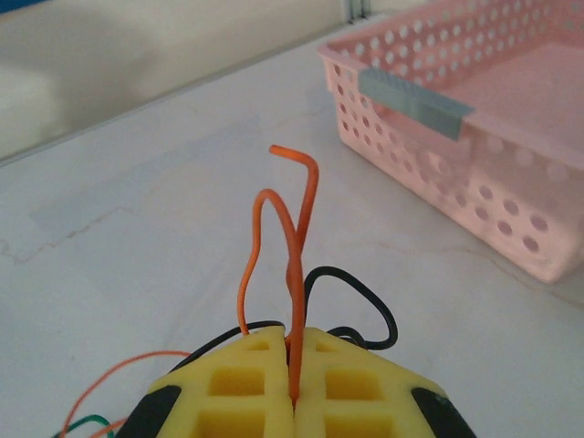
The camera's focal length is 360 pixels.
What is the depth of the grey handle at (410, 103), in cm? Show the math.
True size ≈ 1.5 cm
Edge pixels: (406, 114), (419, 86)
Size in the image = sqrt((419 - 406)^2 + (114 - 86)^2) = 31 px
Depth = focal length * true size / size in the image = 360 * 1.5 / 31 = 17.4 cm
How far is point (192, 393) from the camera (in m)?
0.062
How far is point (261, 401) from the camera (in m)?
0.060
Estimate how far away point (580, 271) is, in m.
0.186
